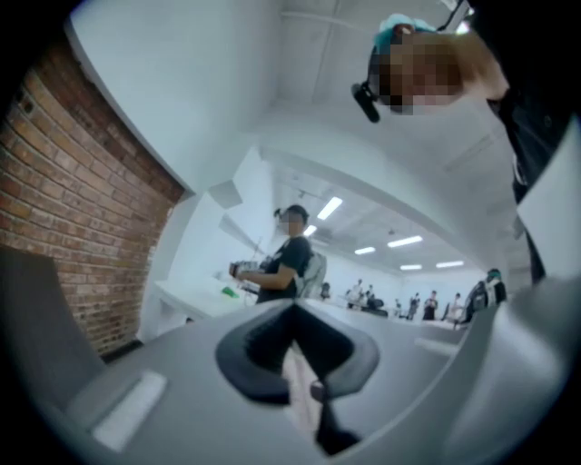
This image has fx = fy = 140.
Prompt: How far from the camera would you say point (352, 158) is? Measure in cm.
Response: It's roughly 120.3 cm from the lens.

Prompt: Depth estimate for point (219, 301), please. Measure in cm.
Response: Roughly 79.2 cm from the viewpoint.

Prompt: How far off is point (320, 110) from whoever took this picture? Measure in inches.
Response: The depth is 53.3 in.

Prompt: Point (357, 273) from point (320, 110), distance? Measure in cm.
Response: 486.5 cm

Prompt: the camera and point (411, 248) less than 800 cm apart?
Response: yes

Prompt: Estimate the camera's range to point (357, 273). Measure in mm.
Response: The camera is 4594 mm from point (357, 273).

